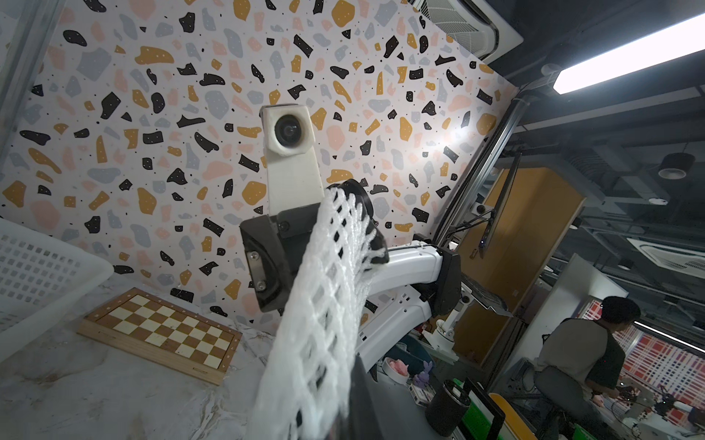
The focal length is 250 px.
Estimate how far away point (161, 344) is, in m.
0.43
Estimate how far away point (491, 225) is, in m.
0.61
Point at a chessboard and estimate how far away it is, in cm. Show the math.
Position in the image: (140, 324)
Opposite edges: (149, 359), (171, 303)
Span in pixels = sqrt((171 - 149)^2 + (359 - 303)^2) = 60 px
Physical span ≈ 11.2 cm
Depth = focal length * physical span / span in pixels = 250 * 11.2 / 60 = 46.7 cm
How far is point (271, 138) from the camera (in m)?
0.18
